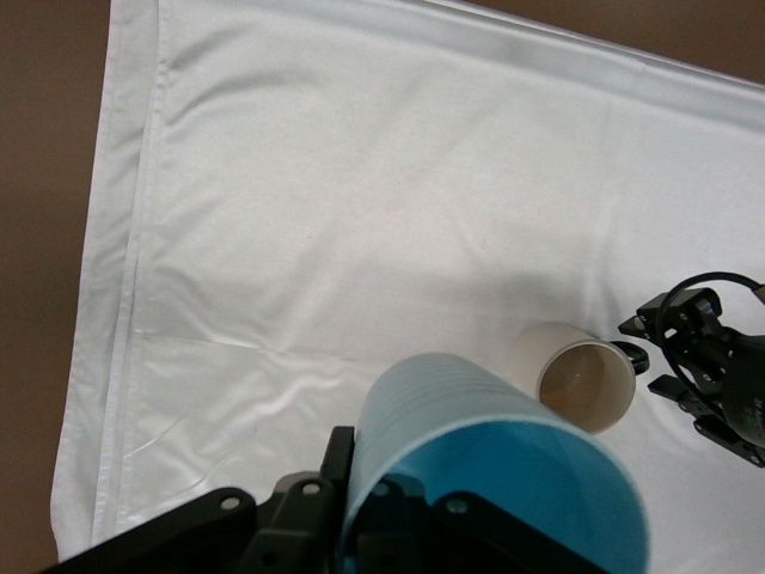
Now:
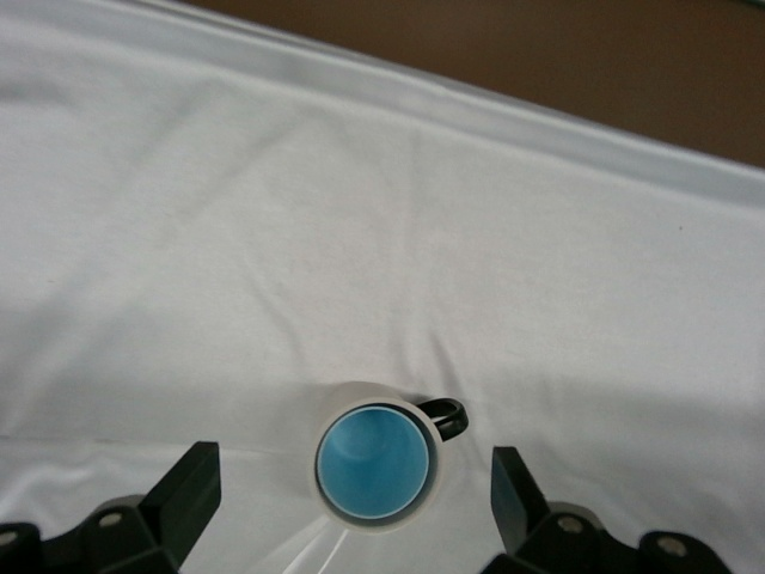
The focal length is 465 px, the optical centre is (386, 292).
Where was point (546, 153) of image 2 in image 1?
[725, 121]
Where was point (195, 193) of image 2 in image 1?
[419, 163]
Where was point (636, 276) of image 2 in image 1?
out of view
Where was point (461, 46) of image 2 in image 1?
[659, 16]
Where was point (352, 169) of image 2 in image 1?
[549, 140]
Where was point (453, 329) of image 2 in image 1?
[622, 280]
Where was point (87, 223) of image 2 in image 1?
[335, 189]
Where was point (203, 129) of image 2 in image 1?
[427, 106]
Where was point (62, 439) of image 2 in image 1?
[320, 357]
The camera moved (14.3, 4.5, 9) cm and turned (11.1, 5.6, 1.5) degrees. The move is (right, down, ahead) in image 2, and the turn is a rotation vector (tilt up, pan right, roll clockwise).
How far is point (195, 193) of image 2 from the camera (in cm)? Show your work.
Same point in image 1: (419, 163)
Lens distortion: small
With the camera's turn undone = (419, 163) rotated by (-11.1, -5.6, -1.5) degrees = (371, 256)
Disparity in x = 371 - 195 = 176 px
Pixels from centre = 371 - 386 = -15 px
Depth = (focal length * move right - pixels from centre * move ahead) / disparity = (465 * 14.3 - (-15) * 9) / 176 = (6649.5 - (-135)) / 176 = 6784.5 / 176 = 38.5 cm
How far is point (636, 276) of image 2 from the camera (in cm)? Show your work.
Same point in image 1: out of view, so can't triangulate
Estimated depth ~ 44.6 cm
